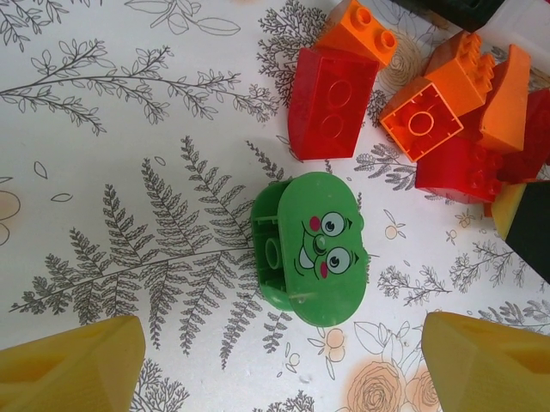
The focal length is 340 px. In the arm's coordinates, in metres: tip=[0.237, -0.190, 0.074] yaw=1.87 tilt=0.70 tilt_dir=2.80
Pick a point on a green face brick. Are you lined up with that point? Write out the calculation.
Green face brick: pixel (312, 257)
Where the gripper would land if lowered straight down: (221, 296)
Gap right in the image: about 0.027 m
Gap up in the image: about 0.018 m
Image right, in the arm's axes = (cos(yaw), sin(yaw)) = (cos(1.87), sin(1.87)) = (-0.295, 0.956)
Image up, in the arm's axes = (-sin(yaw), cos(yaw)) = (-0.956, -0.295)
Move = gap right * image right + gap up * image up = 0.027 * (-0.295, 0.956) + 0.018 * (-0.956, -0.295) = (-0.025, 0.021) m
New position = tip + move = (0.237, -0.190) + (-0.025, 0.021) = (0.212, -0.169) m
Distance to move = sqrt((-0.025)^2 + 0.021^2) = 0.033 m
Lined up (within 0.02 m)? 0.033 >= 0.02, so no
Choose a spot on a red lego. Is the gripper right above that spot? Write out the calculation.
Red lego: pixel (335, 79)
Where the gripper would land if lowered straight down: (221, 296)
Gap right in the image: about 0.043 m
Gap up in the image: about 0.095 m
Image right, in the arm's axes = (cos(yaw), sin(yaw)) = (cos(1.87), sin(1.87)) = (-0.295, 0.956)
Image up, in the arm's axes = (-sin(yaw), cos(yaw)) = (-0.956, -0.295)
Move = gap right * image right + gap up * image up = 0.043 * (-0.295, 0.956) + 0.095 * (-0.956, -0.295) = (-0.104, 0.013) m
New position = tip + move = (0.237, -0.190) + (-0.104, 0.013) = (0.133, -0.177) m
Distance to move = sqrt((-0.104)^2 + 0.013^2) = 0.105 m
Lined up (within 0.02 m)? 0.105 >= 0.02, so no
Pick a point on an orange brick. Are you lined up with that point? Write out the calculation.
Orange brick: pixel (459, 70)
Where the gripper would land if lowered straight down: (221, 296)
Gap right in the image: about 0.121 m
Gap up in the image: about 0.113 m
Image right, in the arm's axes = (cos(yaw), sin(yaw)) = (cos(1.87), sin(1.87)) = (-0.295, 0.956)
Image up, in the arm's axes = (-sin(yaw), cos(yaw)) = (-0.956, -0.295)
Move = gap right * image right + gap up * image up = 0.121 * (-0.295, 0.956) + 0.113 * (-0.956, -0.295) = (-0.144, 0.082) m
New position = tip + move = (0.237, -0.190) + (-0.144, 0.082) = (0.093, -0.108) m
Distance to move = sqrt((-0.144)^2 + 0.082^2) = 0.166 m
Lined up (within 0.02 m)? 0.166 >= 0.02, so no
